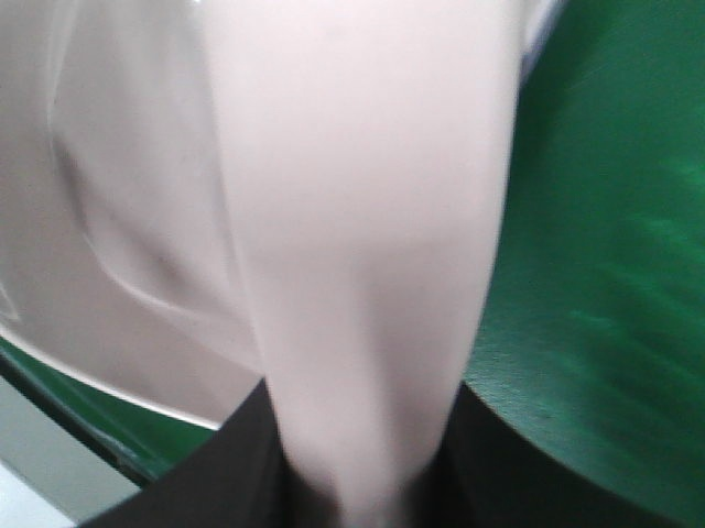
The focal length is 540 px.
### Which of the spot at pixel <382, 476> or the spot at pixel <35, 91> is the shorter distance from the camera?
The spot at pixel <382, 476>, by the look of it.

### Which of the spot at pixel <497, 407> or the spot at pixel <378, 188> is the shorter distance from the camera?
The spot at pixel <378, 188>, by the look of it.

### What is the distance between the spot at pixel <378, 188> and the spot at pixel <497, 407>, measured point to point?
Best guess: 6.9 inches.

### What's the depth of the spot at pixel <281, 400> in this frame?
3.4 inches.

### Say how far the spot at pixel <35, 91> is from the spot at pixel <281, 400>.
Estimated: 6.1 inches.

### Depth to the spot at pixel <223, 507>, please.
Close to 2.6 inches.

